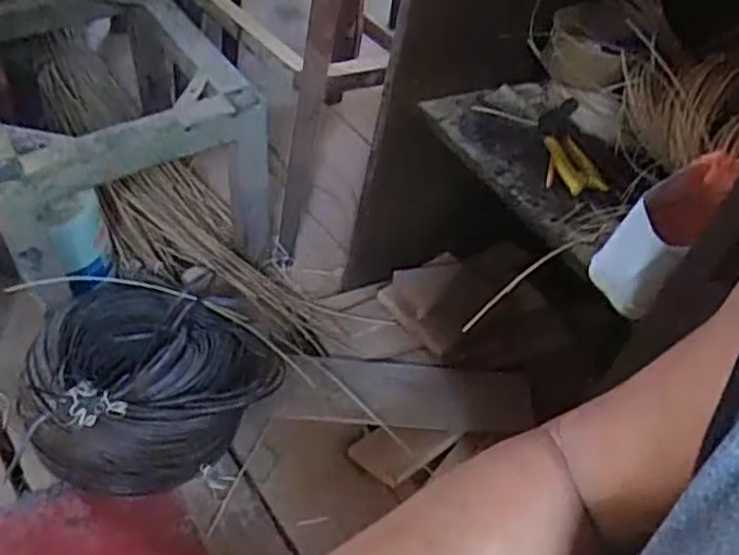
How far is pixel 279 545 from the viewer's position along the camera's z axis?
0.928 m

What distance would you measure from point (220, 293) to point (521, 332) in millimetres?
468

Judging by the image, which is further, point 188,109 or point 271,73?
point 271,73

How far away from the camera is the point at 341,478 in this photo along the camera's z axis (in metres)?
1.037

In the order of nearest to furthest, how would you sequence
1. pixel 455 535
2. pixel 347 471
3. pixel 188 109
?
pixel 455 535, pixel 188 109, pixel 347 471

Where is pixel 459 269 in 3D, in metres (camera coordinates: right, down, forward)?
(0.144, -0.012, 1.145)

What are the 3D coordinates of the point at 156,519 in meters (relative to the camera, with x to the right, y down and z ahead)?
(-0.285, 0.324, 0.925)

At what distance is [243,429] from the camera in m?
0.983

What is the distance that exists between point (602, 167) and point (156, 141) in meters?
0.575

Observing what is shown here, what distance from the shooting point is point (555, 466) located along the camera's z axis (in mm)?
364

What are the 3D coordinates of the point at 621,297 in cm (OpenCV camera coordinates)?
(24.5, 1.9, 70.5)

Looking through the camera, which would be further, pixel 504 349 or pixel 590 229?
pixel 504 349

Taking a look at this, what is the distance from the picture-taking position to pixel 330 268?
124.9 cm

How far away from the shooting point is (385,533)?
340 mm

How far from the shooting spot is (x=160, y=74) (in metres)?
1.347

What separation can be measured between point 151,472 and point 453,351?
0.466 m

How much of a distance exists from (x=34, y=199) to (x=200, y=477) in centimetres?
43.1

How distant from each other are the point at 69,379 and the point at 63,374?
1.2cm

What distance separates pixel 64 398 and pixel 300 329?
353 millimetres

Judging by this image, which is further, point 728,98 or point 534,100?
point 534,100

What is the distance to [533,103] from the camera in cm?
98.2

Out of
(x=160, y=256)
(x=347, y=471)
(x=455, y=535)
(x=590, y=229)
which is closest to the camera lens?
(x=455, y=535)

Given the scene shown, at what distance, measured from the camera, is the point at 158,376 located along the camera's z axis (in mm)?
908
